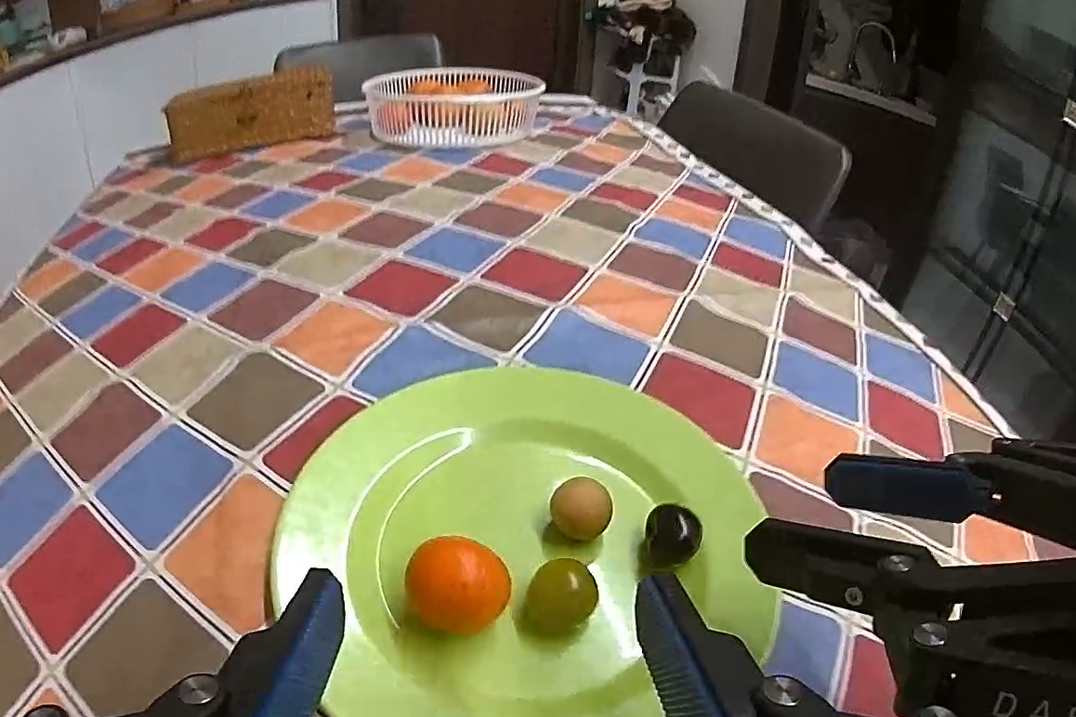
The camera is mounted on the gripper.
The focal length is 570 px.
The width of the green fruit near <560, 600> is 2.8 cm.
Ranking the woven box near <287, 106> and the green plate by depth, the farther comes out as the woven box.
